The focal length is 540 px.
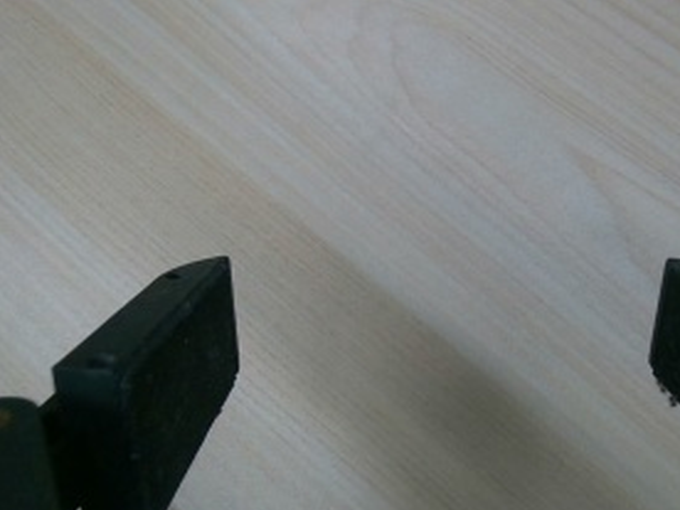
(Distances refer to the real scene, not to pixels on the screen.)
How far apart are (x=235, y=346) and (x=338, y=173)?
0.253 feet

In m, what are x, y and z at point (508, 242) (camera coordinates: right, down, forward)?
(0.050, -0.004, 0.153)

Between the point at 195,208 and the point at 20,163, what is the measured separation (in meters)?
0.060

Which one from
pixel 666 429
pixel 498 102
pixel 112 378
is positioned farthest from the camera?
pixel 498 102

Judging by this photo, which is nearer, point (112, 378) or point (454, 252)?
point (112, 378)

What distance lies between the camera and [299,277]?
0.524 ft

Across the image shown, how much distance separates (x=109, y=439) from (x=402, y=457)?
95 mm

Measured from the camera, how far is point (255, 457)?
0.151 metres

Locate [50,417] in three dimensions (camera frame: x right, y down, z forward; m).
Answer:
(-0.035, 0.020, 0.069)

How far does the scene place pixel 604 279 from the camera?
14.7cm

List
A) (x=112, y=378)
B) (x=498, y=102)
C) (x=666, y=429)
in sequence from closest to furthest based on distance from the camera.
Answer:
(x=112, y=378) < (x=666, y=429) < (x=498, y=102)

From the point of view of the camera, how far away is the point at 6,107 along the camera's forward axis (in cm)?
18.5

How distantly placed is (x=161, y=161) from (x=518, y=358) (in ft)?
0.406

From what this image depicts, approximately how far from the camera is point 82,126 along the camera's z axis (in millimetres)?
180

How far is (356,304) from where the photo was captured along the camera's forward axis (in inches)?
6.13

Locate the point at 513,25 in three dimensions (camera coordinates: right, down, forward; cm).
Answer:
(5.6, -7.4, 16.8)

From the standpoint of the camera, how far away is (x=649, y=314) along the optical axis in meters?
0.144

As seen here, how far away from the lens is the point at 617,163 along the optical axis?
0.504 ft

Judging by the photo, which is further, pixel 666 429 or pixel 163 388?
pixel 666 429

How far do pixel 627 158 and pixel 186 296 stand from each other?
13.5cm

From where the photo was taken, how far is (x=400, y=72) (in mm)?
169

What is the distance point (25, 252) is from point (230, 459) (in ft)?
0.293

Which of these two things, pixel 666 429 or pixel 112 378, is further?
pixel 666 429
